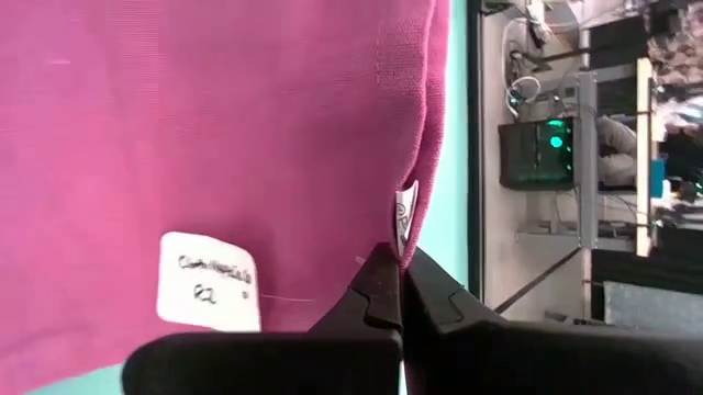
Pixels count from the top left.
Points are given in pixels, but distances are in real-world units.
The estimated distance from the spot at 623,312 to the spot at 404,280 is 14.3 ft.
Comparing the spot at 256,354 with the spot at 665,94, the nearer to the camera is the spot at 256,354.
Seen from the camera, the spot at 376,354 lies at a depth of 0.1 ft.
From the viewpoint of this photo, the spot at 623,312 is 11.1 ft away.
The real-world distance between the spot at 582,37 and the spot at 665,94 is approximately 2.5 ft.
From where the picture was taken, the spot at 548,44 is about 10.1 ft away.
